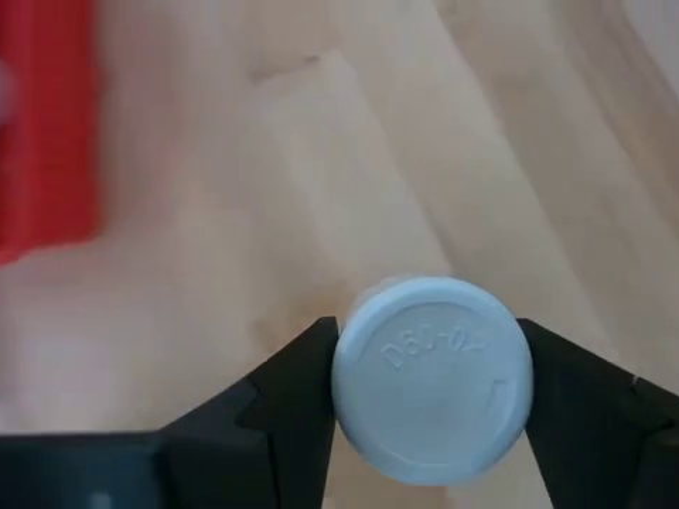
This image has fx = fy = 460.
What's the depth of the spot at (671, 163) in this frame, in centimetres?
Looks like 18.8 cm.

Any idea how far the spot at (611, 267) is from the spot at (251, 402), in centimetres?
Somewhere around 17.7 cm.

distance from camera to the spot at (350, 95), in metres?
The spot at (350, 95) sits about 0.202 m away.

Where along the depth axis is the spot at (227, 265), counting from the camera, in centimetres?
Depth: 20.0 cm.

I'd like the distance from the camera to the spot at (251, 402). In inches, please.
About 2.6 in from the camera.

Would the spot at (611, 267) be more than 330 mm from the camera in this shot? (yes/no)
No

